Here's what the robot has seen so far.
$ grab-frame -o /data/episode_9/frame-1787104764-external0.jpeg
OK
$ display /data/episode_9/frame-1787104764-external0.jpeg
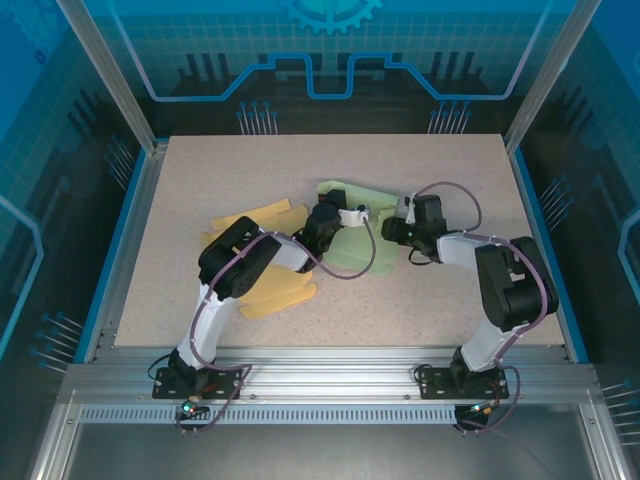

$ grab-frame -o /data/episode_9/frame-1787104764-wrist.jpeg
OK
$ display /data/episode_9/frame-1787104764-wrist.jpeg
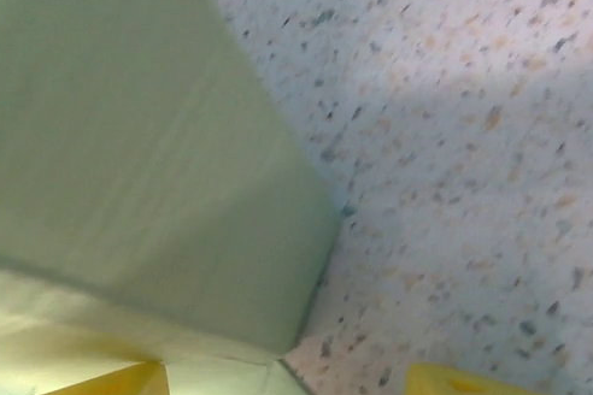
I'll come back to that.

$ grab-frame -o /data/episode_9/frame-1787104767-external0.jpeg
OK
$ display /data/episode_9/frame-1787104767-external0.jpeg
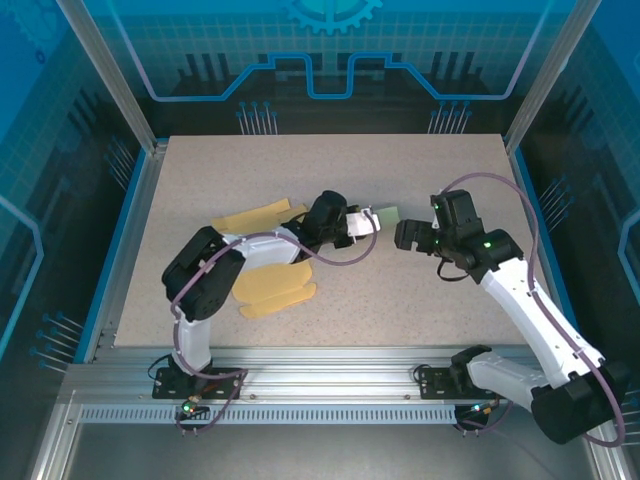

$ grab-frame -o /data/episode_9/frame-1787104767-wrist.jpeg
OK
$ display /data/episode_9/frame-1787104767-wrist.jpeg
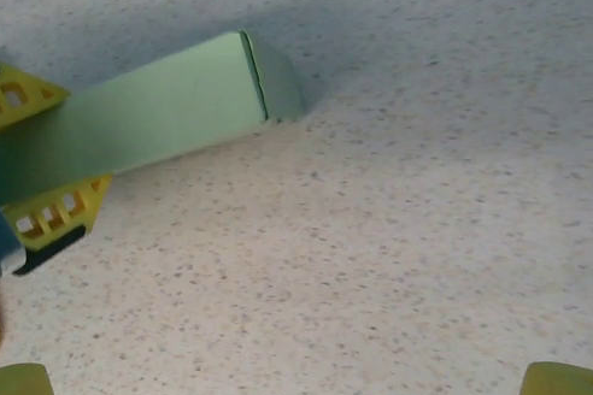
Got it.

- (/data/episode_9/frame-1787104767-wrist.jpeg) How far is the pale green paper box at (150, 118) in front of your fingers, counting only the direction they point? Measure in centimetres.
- 14.0 centimetres
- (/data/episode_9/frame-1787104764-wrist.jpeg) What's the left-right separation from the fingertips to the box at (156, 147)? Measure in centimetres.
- left 1.8 centimetres
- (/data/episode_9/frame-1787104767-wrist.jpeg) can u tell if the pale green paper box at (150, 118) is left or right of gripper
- left
